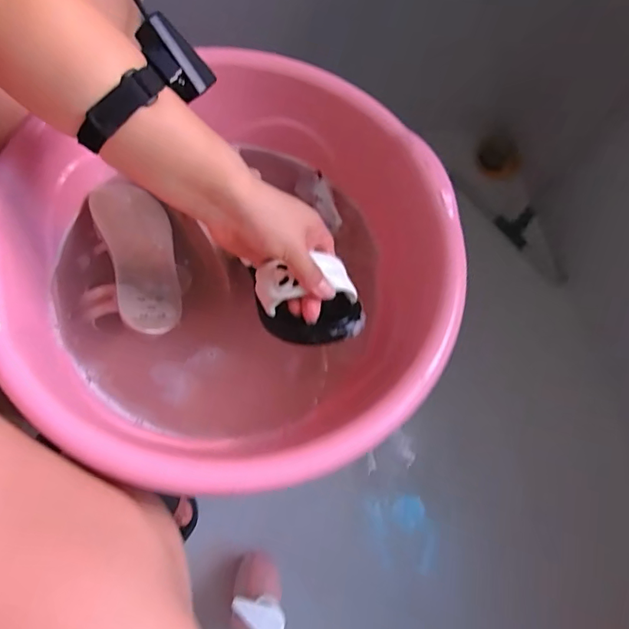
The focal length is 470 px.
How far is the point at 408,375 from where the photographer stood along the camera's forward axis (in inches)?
16.89

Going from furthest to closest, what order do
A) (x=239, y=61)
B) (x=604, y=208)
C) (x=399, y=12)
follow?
(x=399, y=12)
(x=604, y=208)
(x=239, y=61)

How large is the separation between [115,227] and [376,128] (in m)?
0.32

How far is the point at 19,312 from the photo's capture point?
0.39m

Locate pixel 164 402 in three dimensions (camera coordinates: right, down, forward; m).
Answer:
(-0.155, 0.089, 0.472)

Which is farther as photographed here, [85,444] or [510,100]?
[510,100]

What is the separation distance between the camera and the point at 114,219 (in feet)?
1.70

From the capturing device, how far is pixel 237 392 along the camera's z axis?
0.49m

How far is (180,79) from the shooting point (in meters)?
0.34

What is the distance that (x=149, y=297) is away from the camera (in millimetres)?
489

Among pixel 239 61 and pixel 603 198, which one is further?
pixel 603 198

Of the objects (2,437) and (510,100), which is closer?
(2,437)

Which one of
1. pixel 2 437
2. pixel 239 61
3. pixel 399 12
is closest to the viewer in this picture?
pixel 2 437

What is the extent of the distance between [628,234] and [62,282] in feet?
3.16

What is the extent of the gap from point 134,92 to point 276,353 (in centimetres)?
29.7

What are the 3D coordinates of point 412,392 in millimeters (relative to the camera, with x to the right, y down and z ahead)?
(77, 62, 415)

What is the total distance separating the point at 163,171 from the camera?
34.1 cm

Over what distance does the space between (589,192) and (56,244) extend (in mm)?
979

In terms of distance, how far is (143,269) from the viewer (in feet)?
1.69

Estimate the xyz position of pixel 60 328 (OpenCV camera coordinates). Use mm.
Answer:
(-276, 15, 473)

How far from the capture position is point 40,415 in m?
0.35

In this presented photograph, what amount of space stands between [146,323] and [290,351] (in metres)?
0.16

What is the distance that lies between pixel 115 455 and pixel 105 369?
0.475ft
